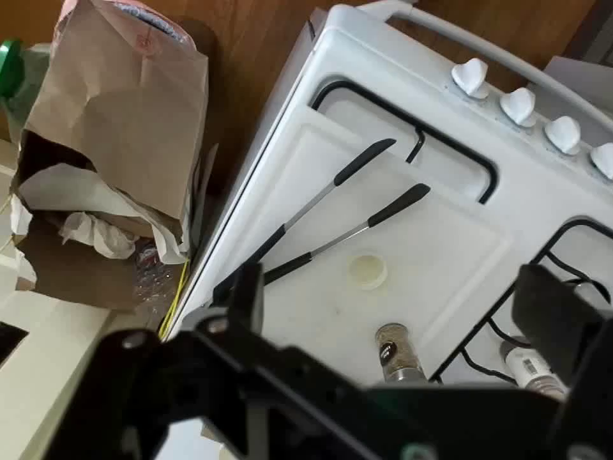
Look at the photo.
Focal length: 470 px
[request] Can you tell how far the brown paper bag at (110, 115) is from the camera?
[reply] 59.8 centimeters
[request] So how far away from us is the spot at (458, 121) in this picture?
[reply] 50.0 centimeters
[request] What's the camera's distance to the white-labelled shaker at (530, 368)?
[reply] 56.9 centimeters
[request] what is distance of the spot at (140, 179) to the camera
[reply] 62.0 centimeters
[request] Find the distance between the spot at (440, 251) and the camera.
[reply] 52.9 centimeters
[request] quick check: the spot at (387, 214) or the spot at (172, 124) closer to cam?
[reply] the spot at (387, 214)
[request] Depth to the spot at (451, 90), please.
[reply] 50.5 centimeters
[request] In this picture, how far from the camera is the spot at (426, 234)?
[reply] 52.0 centimeters
